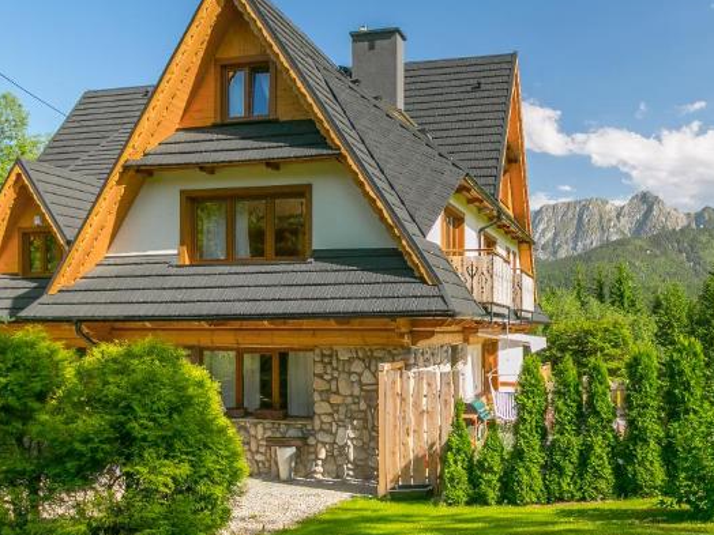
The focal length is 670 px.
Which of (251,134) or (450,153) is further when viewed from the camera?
(450,153)

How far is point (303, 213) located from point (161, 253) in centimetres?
348

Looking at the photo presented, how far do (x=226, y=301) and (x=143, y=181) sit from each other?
160 inches

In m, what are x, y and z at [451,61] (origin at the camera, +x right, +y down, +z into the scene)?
(3.48, -7.20, 24.57)

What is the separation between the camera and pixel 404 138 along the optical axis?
59.2 ft

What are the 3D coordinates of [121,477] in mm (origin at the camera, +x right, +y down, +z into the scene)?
(-2664, 2438, 7942)

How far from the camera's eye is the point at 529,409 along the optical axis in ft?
39.5

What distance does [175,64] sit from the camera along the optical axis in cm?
1608

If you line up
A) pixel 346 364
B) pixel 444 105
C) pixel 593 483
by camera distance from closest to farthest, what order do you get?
1. pixel 593 483
2. pixel 346 364
3. pixel 444 105

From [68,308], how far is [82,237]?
168 centimetres

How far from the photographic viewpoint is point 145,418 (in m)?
8.02

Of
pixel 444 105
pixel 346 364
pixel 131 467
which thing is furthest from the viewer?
pixel 444 105

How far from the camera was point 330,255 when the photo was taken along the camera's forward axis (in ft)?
47.8

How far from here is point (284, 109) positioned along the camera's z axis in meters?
15.9

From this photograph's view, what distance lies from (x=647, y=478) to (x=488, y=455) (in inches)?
118

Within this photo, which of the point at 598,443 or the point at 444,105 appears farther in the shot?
the point at 444,105

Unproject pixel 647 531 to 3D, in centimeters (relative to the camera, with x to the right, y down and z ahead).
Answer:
(387, 350, 821)

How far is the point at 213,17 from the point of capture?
15907 millimetres

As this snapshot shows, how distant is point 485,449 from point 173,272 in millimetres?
7971

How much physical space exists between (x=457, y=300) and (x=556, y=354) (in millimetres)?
25268

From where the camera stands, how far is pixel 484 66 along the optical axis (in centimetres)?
2371

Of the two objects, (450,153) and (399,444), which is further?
(450,153)

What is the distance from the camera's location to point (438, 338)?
1446 cm
